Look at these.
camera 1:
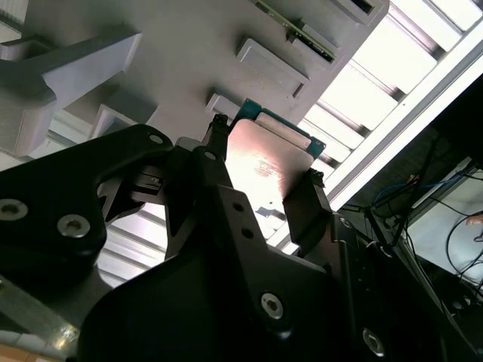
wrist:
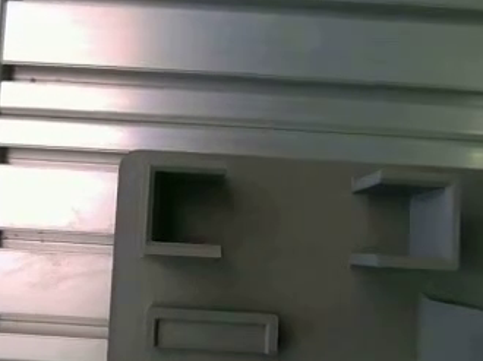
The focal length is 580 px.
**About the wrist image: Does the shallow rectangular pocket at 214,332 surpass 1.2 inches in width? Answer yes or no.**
no

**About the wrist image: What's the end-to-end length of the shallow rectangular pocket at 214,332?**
Estimated 2.2 inches.

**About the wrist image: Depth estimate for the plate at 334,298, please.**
The depth is 10.4 inches.

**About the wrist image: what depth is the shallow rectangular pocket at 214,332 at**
It's 10.0 inches away.

